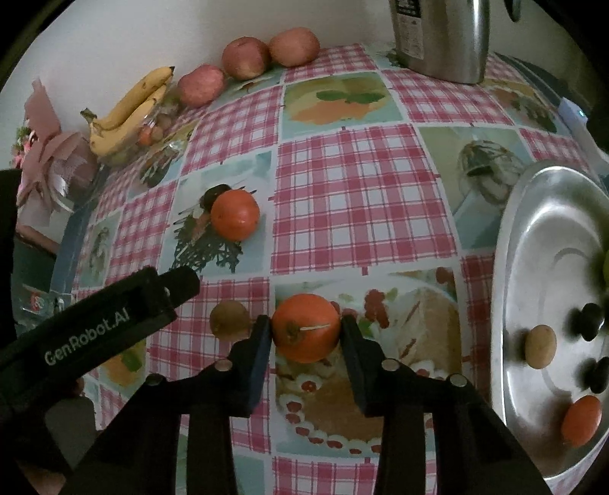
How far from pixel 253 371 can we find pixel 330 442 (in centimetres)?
8.2

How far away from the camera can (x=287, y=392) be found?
12.7cm

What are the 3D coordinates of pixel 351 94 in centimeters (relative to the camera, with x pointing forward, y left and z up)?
(19.3, -5.0, 17.4)

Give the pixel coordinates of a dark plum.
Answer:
[214, 194]

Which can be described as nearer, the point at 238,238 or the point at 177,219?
the point at 238,238

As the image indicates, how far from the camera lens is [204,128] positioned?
0.820ft

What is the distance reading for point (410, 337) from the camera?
117 mm

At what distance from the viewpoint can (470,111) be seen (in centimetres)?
14.8

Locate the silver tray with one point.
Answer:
(533, 228)

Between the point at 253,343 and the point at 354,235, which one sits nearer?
the point at 253,343

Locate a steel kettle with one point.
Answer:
[441, 38]

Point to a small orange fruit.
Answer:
[581,419]

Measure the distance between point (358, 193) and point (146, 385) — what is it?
16.2 centimetres

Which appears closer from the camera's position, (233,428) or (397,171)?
(233,428)

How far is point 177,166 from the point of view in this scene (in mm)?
239

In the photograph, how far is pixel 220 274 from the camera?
0.550 feet

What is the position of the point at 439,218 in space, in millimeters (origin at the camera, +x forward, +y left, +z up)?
(132, -89, 28)

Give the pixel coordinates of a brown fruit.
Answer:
(540, 346)

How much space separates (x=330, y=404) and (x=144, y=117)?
1.402 feet

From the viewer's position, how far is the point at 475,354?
10.1 centimetres

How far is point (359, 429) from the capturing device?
107 millimetres

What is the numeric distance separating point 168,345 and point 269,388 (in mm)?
97
